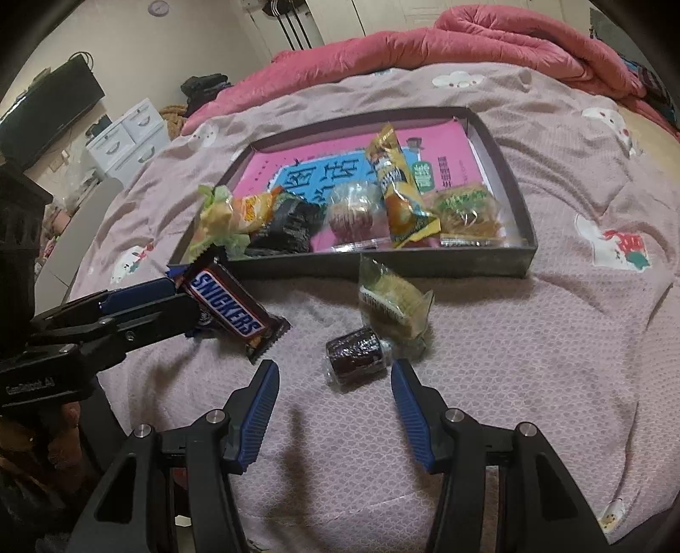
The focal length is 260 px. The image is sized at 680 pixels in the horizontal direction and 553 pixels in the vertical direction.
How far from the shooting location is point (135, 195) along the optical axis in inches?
16.12

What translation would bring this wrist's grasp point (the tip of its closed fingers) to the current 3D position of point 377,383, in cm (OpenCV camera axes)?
(2.1, 1.1, 0.9)

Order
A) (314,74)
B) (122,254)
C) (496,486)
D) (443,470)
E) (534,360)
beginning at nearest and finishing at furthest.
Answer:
(443,470) → (496,486) → (534,360) → (122,254) → (314,74)

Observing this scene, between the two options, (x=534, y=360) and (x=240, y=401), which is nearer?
(x=240, y=401)

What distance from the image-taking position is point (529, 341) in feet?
0.383

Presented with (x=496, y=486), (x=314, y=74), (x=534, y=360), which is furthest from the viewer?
(x=314, y=74)

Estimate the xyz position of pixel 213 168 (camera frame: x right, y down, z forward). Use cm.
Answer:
(-21.1, -21.9, 36.9)

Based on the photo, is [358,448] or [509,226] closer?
[358,448]

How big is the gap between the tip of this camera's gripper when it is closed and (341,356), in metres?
0.008

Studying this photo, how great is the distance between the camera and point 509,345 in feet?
0.398

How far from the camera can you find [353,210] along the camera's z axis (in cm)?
16.9

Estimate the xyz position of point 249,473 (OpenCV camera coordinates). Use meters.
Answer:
(-0.054, 0.109, 0.129)

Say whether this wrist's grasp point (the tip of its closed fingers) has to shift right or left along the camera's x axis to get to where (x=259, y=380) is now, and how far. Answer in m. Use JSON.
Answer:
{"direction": "left", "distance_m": 0.033}

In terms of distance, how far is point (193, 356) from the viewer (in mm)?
189

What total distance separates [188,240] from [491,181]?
298mm

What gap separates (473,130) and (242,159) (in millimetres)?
293

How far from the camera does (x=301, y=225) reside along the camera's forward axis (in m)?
0.191

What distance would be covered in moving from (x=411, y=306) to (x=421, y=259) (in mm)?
34

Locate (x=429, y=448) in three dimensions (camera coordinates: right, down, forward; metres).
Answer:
(0.028, 0.046, 0.066)

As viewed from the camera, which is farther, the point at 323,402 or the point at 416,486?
the point at 323,402

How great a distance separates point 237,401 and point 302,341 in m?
0.085

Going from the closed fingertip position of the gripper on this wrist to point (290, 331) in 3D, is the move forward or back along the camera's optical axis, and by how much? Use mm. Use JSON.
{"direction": "forward", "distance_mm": 48}

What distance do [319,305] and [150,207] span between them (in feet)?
1.414

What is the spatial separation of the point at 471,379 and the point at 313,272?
120 millimetres

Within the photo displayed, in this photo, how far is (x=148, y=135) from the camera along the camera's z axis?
1.018 m

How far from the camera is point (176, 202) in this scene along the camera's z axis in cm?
33.0

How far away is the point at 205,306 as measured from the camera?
0.515 ft
